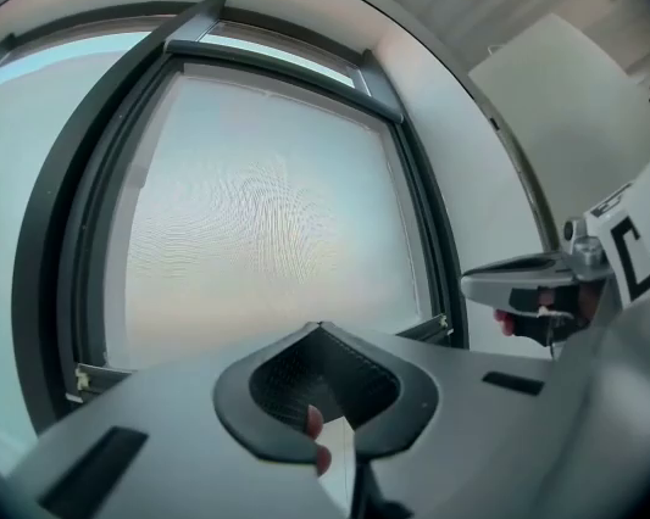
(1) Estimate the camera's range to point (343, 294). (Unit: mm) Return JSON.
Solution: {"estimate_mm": 422}
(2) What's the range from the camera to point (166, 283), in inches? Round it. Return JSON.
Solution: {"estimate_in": 10}
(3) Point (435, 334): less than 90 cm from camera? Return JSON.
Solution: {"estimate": true}
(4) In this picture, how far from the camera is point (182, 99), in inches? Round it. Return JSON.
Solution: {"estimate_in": 11}
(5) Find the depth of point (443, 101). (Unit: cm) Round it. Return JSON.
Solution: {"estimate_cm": 46}
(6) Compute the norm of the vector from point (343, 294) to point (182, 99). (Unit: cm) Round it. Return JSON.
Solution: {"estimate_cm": 65}
